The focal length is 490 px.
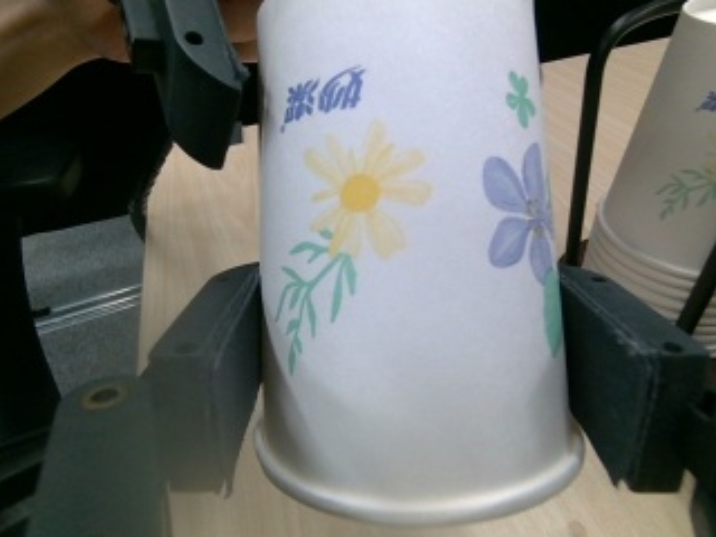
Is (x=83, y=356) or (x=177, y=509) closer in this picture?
(x=177, y=509)

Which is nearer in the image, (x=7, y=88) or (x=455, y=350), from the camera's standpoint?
(x=455, y=350)

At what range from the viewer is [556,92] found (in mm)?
443

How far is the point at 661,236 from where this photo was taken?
174 millimetres

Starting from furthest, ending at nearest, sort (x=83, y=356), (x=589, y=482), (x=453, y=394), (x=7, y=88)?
(x=83, y=356), (x=7, y=88), (x=589, y=482), (x=453, y=394)

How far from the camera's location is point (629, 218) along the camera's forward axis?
0.183m

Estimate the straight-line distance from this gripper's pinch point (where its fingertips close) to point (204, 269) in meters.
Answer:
0.208

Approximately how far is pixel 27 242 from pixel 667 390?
5.931 feet

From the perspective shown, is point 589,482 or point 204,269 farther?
point 204,269

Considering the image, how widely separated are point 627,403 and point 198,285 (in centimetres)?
24.9

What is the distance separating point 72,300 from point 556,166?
4.303ft

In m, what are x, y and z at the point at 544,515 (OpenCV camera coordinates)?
(0.065, 0.086, 0.168)

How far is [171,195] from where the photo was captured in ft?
1.209

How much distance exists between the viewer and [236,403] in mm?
79

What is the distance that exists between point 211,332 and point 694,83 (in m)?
0.162

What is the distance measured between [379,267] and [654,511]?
0.157 m

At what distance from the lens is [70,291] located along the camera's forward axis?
131.8 centimetres

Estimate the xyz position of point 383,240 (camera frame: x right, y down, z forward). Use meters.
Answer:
(0.004, -0.004, 0.076)

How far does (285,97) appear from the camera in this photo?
84mm

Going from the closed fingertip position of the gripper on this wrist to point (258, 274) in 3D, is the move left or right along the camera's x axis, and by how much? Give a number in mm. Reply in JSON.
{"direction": "left", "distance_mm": 30}

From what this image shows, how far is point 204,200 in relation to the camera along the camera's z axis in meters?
0.358

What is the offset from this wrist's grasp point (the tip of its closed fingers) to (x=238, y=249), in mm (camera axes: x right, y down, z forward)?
(-85, -18, 194)

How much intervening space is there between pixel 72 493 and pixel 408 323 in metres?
0.047

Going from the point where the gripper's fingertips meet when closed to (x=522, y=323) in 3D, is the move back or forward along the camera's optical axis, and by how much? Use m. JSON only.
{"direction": "back", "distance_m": 0.034}

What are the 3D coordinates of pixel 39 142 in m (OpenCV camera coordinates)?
(-0.232, -0.092, 0.354)

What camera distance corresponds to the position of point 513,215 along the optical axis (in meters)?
0.078

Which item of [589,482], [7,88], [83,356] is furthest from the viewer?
[83,356]
